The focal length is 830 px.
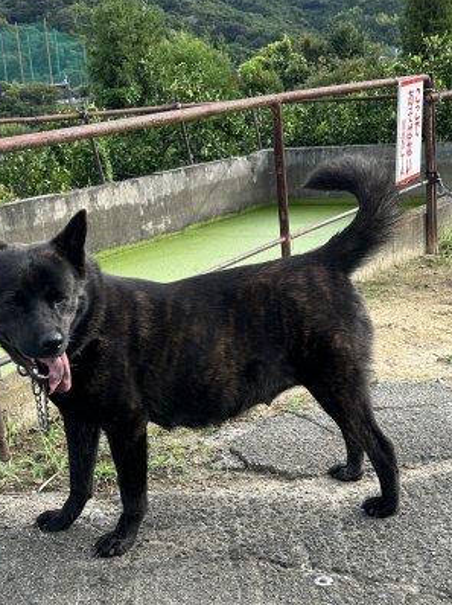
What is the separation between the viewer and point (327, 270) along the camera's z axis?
2742 millimetres

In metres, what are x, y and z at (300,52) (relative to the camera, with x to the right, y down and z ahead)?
(3.06, -10.30, 35.42)

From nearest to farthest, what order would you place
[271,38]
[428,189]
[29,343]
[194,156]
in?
[29,343]
[428,189]
[194,156]
[271,38]

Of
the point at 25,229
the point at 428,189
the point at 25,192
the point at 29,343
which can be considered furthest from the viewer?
the point at 25,192

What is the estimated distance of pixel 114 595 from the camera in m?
2.24

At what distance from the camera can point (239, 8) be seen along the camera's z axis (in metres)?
68.9

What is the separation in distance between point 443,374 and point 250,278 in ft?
6.02

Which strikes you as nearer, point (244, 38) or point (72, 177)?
point (72, 177)

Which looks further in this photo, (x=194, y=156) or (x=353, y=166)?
(x=194, y=156)

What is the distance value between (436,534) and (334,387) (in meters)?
0.54

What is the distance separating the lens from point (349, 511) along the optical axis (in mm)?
2699

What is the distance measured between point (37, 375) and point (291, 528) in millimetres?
939

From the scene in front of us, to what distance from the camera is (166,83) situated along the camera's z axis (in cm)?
1326

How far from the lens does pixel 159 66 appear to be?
1361 cm

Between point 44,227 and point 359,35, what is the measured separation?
31.0 meters

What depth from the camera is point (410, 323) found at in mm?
5139

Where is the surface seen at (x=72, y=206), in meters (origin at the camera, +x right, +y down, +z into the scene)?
(-1.68, -1.04, 9.07)

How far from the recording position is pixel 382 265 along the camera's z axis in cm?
657

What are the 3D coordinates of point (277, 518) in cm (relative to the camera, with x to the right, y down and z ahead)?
(17, 70, 265)

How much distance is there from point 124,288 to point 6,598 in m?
0.99

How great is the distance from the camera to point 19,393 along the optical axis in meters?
3.42

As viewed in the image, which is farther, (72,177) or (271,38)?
(271,38)

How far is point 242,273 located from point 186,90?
10.8 metres
